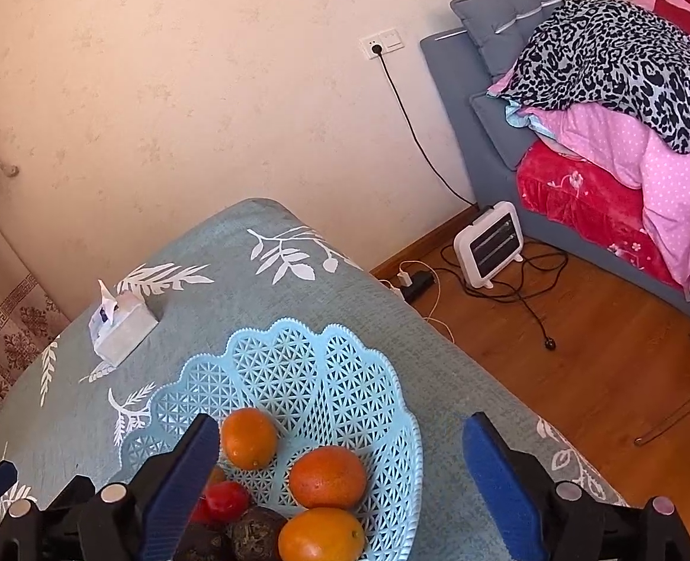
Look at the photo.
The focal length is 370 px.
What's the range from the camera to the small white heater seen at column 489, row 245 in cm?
Approximately 125.3 cm.
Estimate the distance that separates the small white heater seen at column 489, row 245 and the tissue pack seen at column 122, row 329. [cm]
Approximately 118.7 cm.
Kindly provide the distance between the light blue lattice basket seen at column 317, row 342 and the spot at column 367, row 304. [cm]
Approximately 9.3 cm.
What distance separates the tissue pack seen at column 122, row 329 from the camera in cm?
Approximately 41.1 cm.
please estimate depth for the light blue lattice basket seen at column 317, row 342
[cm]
Approximately 21.4 cm.
